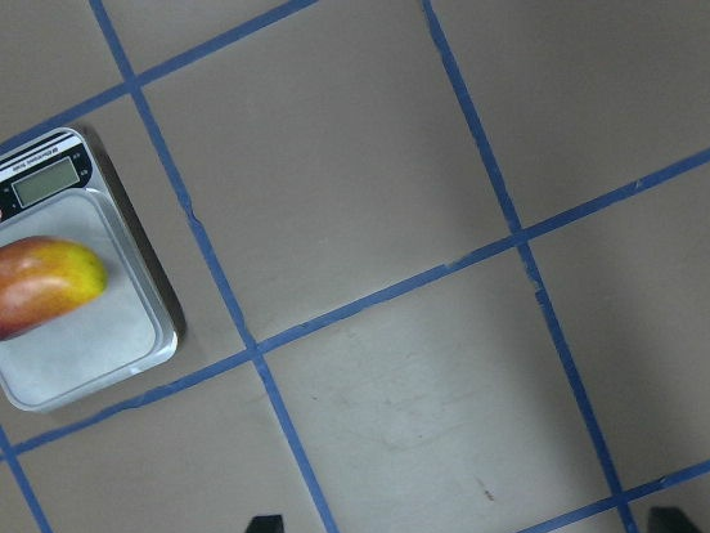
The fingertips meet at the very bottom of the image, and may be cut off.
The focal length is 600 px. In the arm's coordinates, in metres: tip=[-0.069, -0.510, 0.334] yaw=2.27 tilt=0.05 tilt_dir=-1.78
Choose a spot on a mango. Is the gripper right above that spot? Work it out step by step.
Mango: at (53, 276)
Spot straight below the gripper: (446, 351)
Gap right in the picture ≈ -0.276 m
Gap up in the picture ≈ 0.069 m
Picture right, in the arm's axes = (cos(yaw), sin(yaw)) = (cos(2.27), sin(2.27)) = (-0.644, 0.765)
Picture up, in the arm's axes = (-sin(yaw), cos(yaw)) = (-0.765, -0.644)
Move = gap right · picture right + gap up · picture up = -0.276 · (-0.644, 0.765) + 0.069 · (-0.765, -0.644) = (0.125, -0.256) m
Goal = tip + move = (-0.069, -0.510) + (0.125, -0.256) = (0.056, -0.766) m
Distance to move = √(0.125² + (-0.256)²) = 0.285 m
Lined up (within 0.02 m)? 0.285 ≥ 0.02, so no
